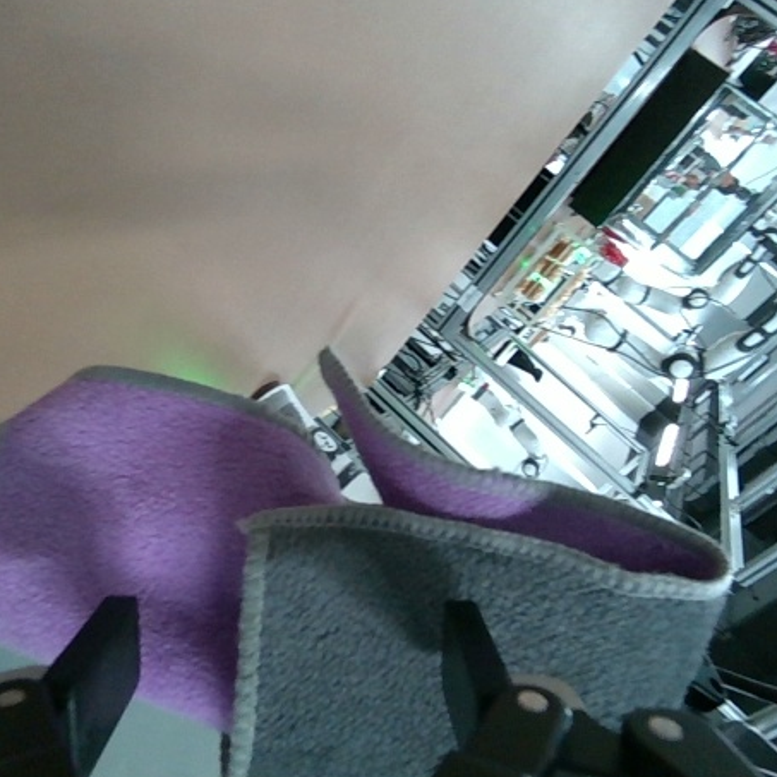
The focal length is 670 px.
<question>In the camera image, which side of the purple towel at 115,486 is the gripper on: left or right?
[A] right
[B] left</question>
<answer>A</answer>
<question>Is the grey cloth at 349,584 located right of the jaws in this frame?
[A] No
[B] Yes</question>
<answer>B</answer>
